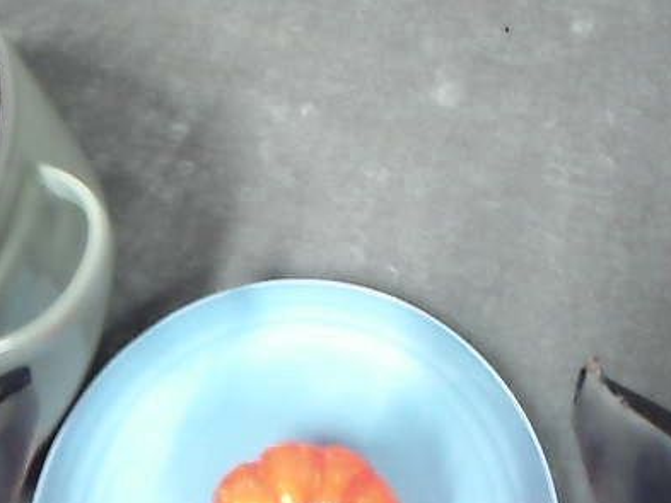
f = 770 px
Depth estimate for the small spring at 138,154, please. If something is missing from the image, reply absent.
absent

How far into the scene is the plate at 449,396, counting from the camera? If something is missing from the image, reply absent.
Looks like 0.333m.

